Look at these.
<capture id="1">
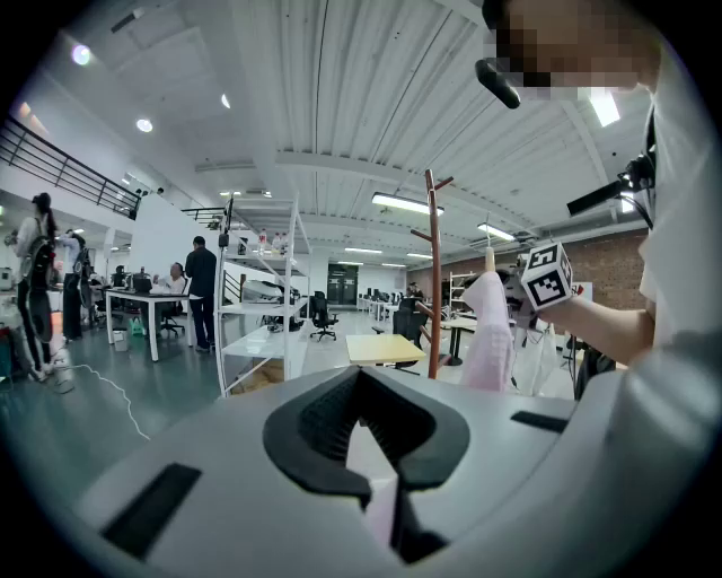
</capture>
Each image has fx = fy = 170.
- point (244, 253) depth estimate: 1.28m.
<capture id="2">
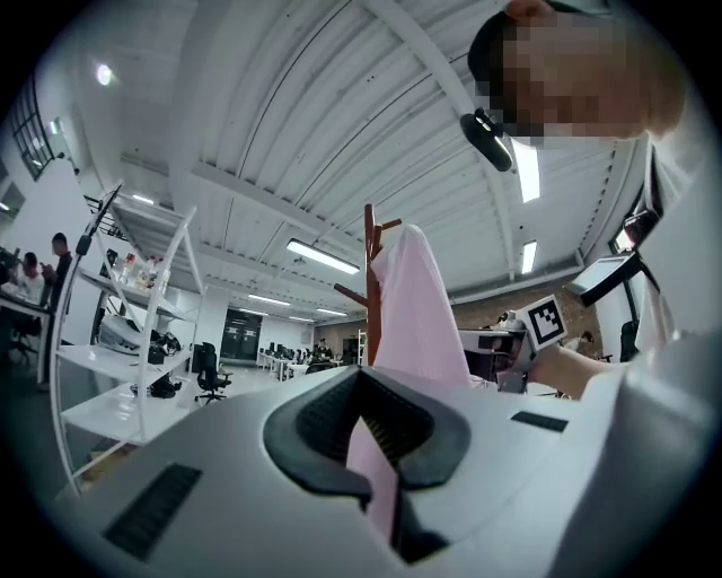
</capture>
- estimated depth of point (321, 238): 2.20m.
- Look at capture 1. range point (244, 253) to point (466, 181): 2.97m.
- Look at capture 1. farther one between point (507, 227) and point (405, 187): Point (507, 227).
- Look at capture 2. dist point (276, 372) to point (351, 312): 2.99m.
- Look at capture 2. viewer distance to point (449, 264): 3.18m.
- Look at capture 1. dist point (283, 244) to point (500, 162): 2.71m.
